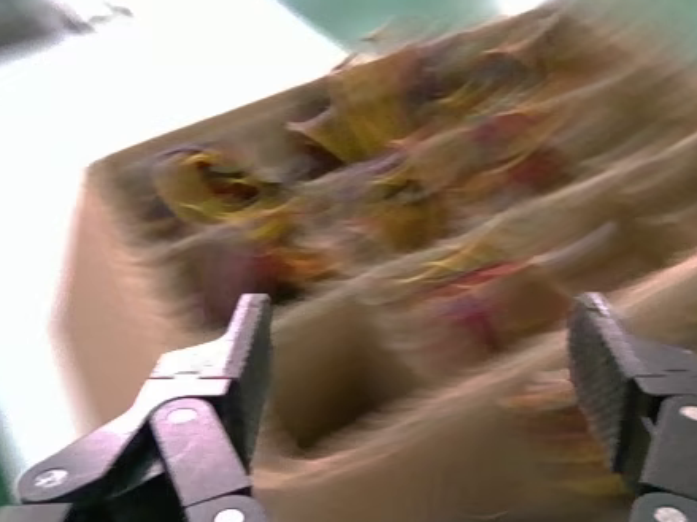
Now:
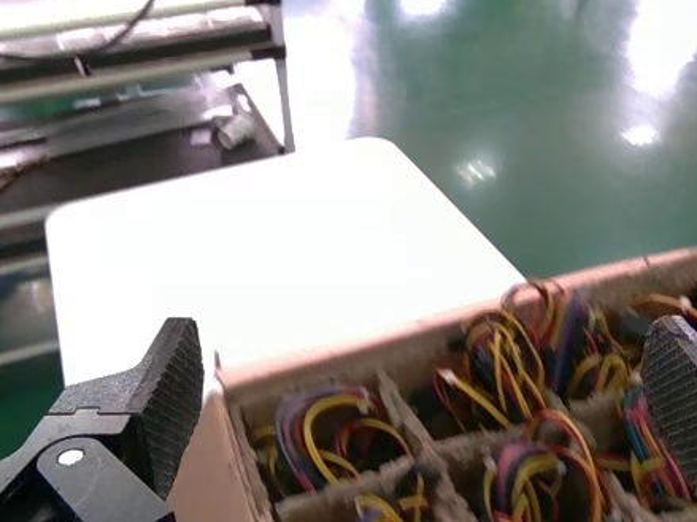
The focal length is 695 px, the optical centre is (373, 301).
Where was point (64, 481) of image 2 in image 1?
on the gripper
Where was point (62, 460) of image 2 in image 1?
on the gripper
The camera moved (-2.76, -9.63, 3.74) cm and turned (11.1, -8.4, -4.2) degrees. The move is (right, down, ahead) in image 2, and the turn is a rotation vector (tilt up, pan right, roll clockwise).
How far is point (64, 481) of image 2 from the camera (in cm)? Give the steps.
In image 1: it moves with the camera, so can't triangulate
Estimated depth ~ 9.4 cm
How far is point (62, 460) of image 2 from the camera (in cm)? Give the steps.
In image 1: it moves with the camera, so can't triangulate
Estimated depth ~ 9.9 cm
